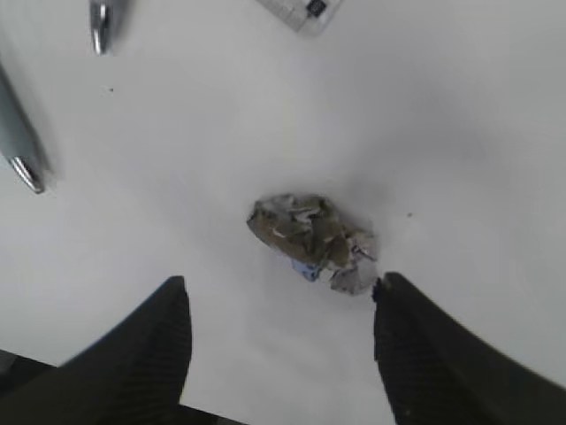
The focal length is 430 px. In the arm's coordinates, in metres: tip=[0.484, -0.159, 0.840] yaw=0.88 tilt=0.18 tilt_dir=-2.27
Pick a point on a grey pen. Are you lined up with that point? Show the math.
Grey pen: at (19, 143)
Spot straight below the gripper: (299, 215)
Offset right in the image ≈ -0.111 m
Offset up in the image ≈ 0.021 m
Image right, in the arm's axes = (cos(yaw), sin(yaw)) = (cos(0.88), sin(0.88)) = (0.637, 0.771)
Image up, in the arm's axes = (-sin(yaw), cos(yaw)) = (-0.771, 0.637)
Move = offset right · image right + offset up · image up = -0.111 · (0.637, 0.771) + 0.021 · (-0.771, 0.637) = (-0.087, -0.072) m
New position = tip + move = (0.484, -0.159) + (-0.087, -0.072) = (0.397, -0.231) m
Distance to move = √((-0.087)² + (-0.072)²) = 0.113 m
Lined up (within 0.02 m)? 0.113 ≥ 0.02, so no
